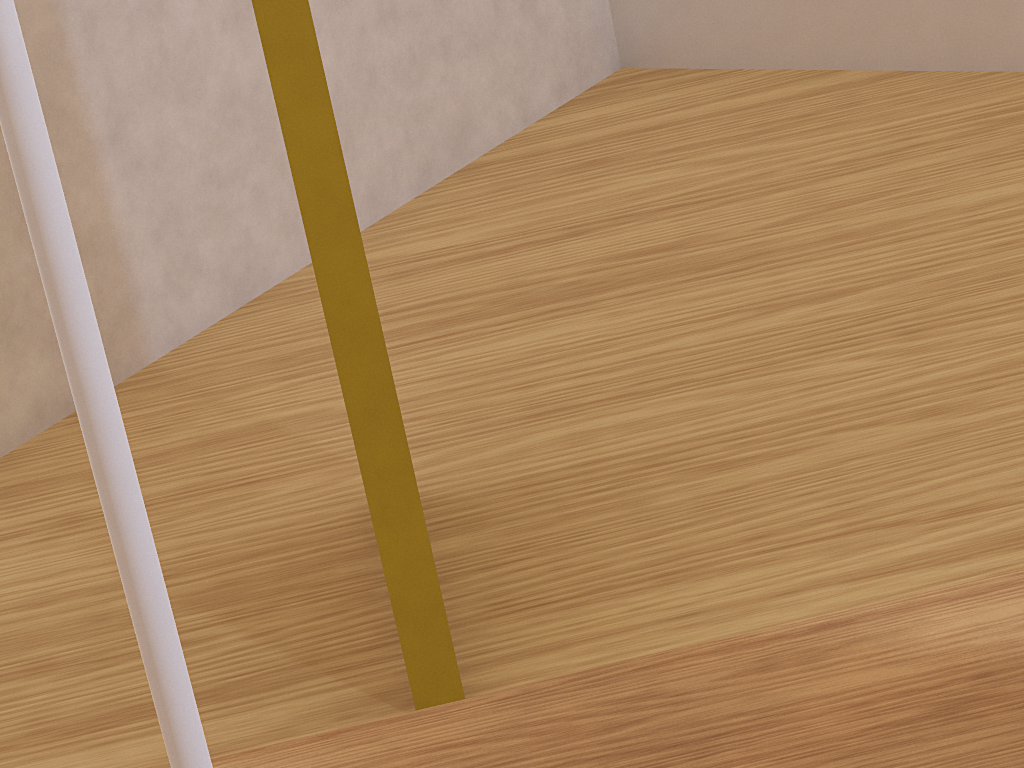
<question>depth of the point at column 509, row 388
(1) 7.07 meters
(2) 1.93 meters
(3) 3.70 meters
(4) 1.01 meters</question>
<answer>(3) 3.70 meters</answer>
<question>How far back is the point at column 168, row 442 relative to the point at column 70, row 282, as seen by the camera?
(1) 3.07 meters
(2) 0.79 meters
(3) 1.95 meters
(4) 1.24 meters</question>
<answer>(1) 3.07 meters</answer>
<question>As seen in the photo, which lies farther from the camera: the point at column 649, row 167 or the point at column 41, row 157?
(1) the point at column 41, row 157
(2) the point at column 649, row 167</question>
<answer>(2) the point at column 649, row 167</answer>
<question>Report the depth value at the point at column 401, row 479.
(1) 2.89 meters
(2) 1.75 meters</question>
<answer>(1) 2.89 meters</answer>
<question>Estimate the distance that separates the point at column 649, row 167 and the point at column 401, row 479.
(1) 1.53 meters
(2) 0.82 meters</question>
<answer>(1) 1.53 meters</answer>
<question>Camera distance of the point at column 913, row 495?
(1) 3.22 meters
(2) 0.78 meters
(3) 2.00 meters
(4) 1.25 meters</question>
<answer>(1) 3.22 meters</answer>
